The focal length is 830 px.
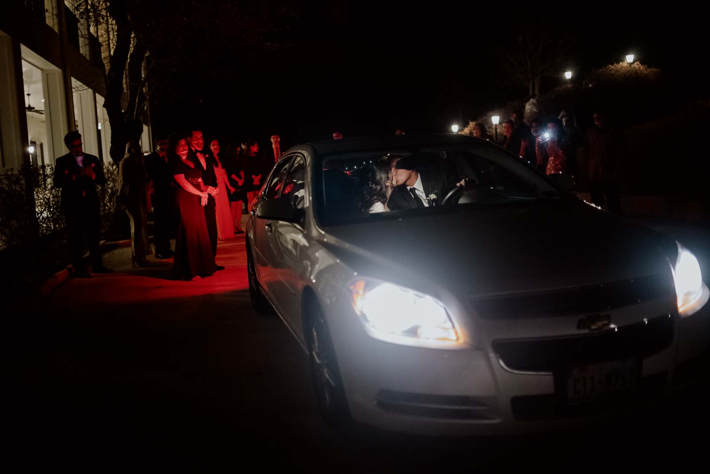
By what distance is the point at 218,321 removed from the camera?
7555 millimetres

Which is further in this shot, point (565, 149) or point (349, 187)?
point (565, 149)

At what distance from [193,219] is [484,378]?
7.16 metres

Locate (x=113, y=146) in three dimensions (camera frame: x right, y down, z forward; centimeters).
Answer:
(-539, -201, 1861)

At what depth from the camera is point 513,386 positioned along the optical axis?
351 centimetres

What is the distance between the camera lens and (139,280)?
10.6m

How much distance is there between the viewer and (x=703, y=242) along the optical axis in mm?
10125

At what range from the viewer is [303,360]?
5.93 m

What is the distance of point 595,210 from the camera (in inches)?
191

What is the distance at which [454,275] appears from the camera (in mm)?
3736

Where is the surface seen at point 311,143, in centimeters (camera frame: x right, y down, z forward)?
(-31, -67, 599)

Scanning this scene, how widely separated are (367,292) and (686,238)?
25.8 ft

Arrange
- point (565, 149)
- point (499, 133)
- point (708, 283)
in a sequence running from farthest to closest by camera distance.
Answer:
point (499, 133) > point (565, 149) > point (708, 283)

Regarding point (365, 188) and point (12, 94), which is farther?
point (12, 94)

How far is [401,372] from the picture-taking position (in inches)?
144

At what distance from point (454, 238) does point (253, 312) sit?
3.99 m

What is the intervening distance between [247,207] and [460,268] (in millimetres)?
16601

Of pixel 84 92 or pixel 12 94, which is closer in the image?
pixel 12 94

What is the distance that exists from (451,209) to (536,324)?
157 cm

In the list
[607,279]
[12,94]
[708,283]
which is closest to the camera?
[607,279]

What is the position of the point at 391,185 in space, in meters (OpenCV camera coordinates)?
(0.28, -0.39, 6.34)

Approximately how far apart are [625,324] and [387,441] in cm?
130

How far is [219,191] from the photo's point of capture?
15266 millimetres
